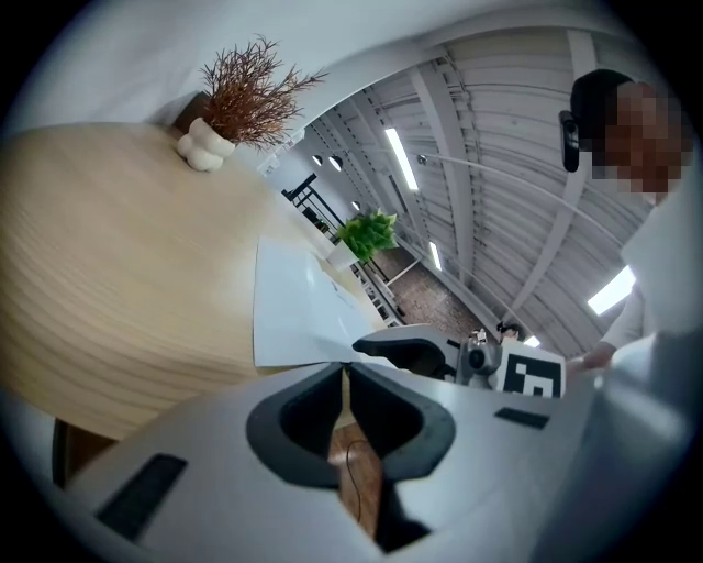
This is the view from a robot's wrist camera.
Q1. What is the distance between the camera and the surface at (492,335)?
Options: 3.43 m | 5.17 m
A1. 3.43 m

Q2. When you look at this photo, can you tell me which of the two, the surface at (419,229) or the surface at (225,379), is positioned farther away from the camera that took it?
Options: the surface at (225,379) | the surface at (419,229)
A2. the surface at (419,229)

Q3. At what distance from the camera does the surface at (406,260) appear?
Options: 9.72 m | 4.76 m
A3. 4.76 m

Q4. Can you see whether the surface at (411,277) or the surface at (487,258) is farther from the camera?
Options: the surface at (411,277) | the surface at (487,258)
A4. the surface at (411,277)

